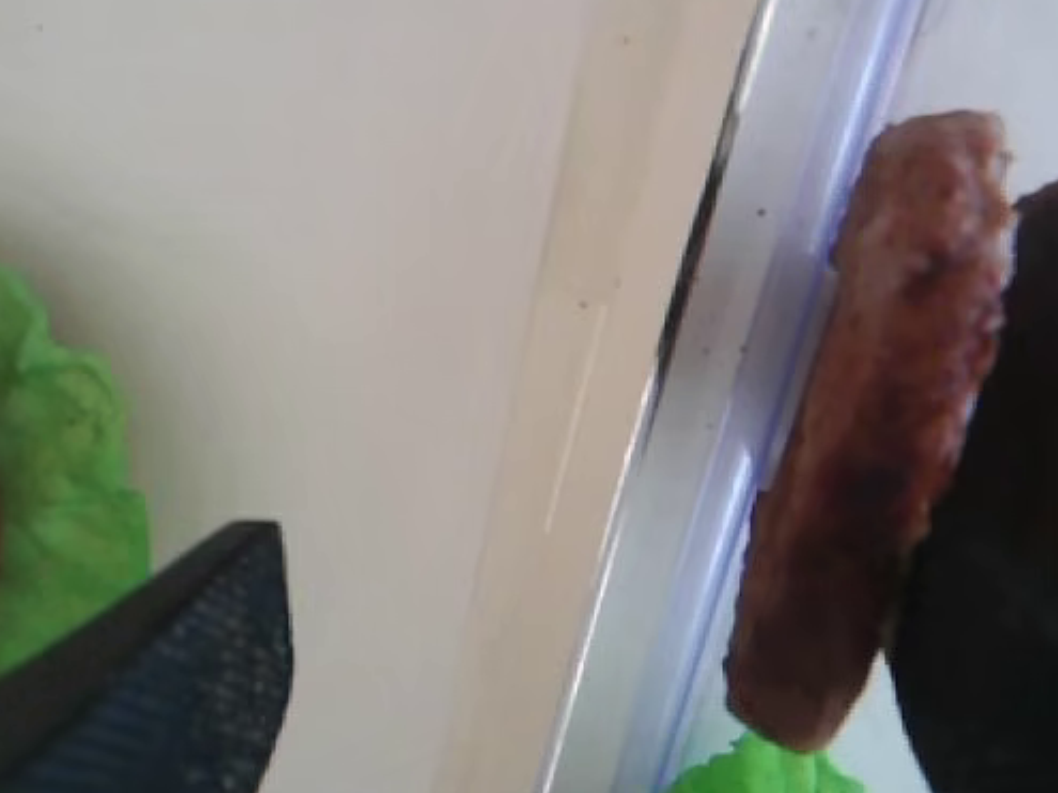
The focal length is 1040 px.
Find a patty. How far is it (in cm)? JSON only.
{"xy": [911, 343], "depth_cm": 11.0}
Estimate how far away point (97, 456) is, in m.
0.187
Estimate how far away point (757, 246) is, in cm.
19.6
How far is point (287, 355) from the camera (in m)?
0.203
